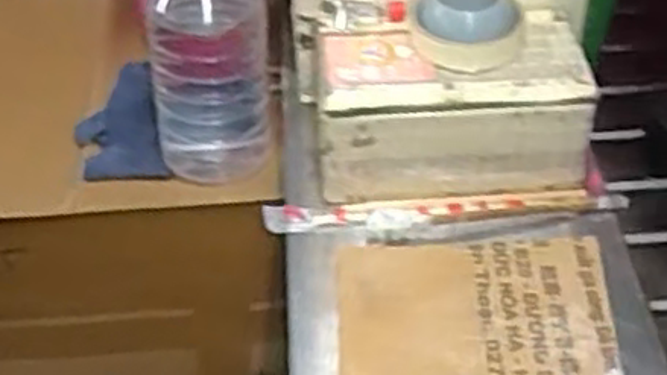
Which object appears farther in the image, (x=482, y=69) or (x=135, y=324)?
(x=135, y=324)

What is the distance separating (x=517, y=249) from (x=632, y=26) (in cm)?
39.7

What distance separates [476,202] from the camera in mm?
735

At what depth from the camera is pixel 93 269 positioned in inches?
36.62

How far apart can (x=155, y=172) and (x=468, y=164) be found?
0.305 metres

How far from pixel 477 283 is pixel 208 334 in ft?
1.311

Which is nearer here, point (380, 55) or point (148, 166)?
point (380, 55)

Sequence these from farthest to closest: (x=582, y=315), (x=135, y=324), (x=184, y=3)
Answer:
1. (x=135, y=324)
2. (x=184, y=3)
3. (x=582, y=315)

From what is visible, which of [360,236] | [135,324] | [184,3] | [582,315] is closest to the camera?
[582,315]

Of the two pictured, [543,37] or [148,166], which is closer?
[543,37]

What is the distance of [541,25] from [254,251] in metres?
0.327

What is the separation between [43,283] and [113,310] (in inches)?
2.66

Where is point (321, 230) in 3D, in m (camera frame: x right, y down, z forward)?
(-0.008, 0.030, 0.729)

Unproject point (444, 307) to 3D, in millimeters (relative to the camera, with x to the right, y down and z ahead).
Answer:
(72, 78, 660)

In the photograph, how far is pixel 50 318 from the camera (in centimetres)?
97.2

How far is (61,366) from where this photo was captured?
1.017m

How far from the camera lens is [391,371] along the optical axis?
620mm

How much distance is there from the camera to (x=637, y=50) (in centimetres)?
96.7

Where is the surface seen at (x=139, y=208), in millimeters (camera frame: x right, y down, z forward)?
(-162, 18, 882)

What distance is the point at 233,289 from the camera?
37.47 inches

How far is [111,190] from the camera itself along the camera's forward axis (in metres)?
0.894

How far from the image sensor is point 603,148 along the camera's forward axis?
87.4cm

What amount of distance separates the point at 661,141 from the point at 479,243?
0.699 ft
